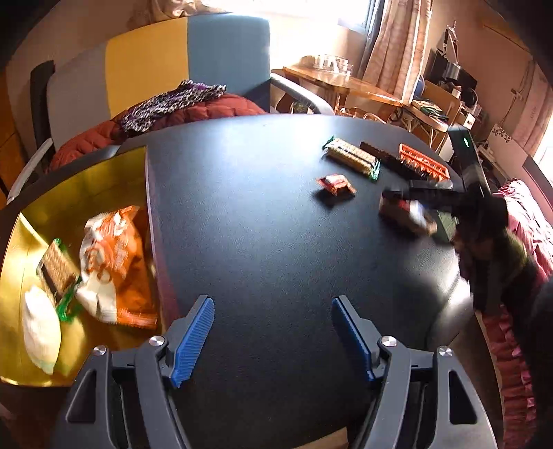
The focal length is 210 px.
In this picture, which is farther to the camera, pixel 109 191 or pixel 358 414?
pixel 109 191

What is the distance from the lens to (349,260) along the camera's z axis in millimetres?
222

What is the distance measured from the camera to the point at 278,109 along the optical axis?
47.22 inches

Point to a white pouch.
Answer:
(39, 328)

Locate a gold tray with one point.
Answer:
[86,179]

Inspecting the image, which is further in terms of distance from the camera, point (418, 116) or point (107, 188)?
point (418, 116)

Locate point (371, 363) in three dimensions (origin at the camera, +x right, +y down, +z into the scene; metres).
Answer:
(0.037, 0.045, 0.063)

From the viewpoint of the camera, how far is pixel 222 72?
26.91 inches

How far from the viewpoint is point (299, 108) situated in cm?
112.1

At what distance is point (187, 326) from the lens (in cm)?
8.4

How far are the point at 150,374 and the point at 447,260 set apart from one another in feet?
1.161

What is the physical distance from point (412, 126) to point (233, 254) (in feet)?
6.859

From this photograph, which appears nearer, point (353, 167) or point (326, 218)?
point (326, 218)

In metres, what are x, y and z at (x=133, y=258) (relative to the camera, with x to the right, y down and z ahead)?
(-0.113, 0.013, 0.146)

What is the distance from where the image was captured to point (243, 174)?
0.292 meters

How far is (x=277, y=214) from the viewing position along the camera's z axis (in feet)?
0.829

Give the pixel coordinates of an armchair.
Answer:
(193, 58)

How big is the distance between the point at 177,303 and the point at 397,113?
1856mm

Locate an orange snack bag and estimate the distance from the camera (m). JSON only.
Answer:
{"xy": [114, 262], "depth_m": 0.136}

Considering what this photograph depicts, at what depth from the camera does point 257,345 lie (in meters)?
0.164

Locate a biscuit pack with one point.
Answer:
(57, 269)

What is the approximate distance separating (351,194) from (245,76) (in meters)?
0.831
